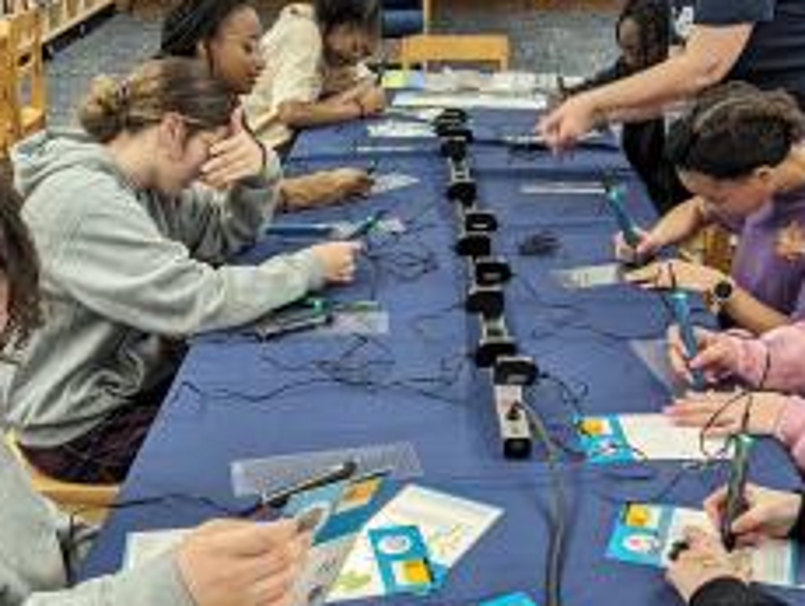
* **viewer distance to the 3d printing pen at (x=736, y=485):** 170.7 cm
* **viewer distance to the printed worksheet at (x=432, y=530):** 174.5 cm
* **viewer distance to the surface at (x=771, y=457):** 193.1 cm
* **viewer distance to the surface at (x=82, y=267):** 227.3 cm
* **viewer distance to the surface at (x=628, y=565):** 166.9 cm
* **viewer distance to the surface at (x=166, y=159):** 243.8 cm
